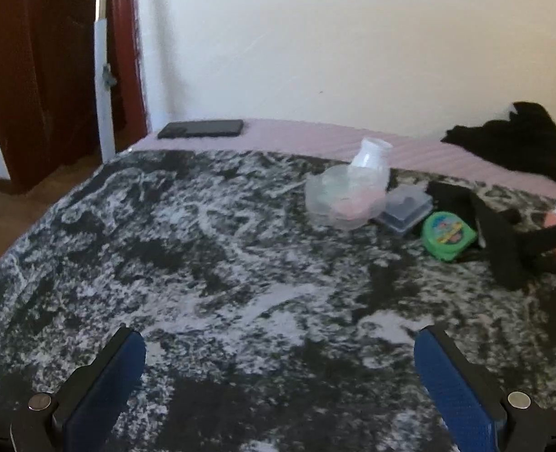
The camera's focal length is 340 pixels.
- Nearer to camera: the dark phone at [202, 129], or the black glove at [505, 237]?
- The closer one is the black glove.
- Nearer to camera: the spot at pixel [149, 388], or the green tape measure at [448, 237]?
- The closer one is the spot at pixel [149, 388].
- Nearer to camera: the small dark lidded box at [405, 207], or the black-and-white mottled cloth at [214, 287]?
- The closer one is the black-and-white mottled cloth.
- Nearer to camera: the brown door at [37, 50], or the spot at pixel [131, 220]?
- The closer one is the spot at pixel [131, 220].
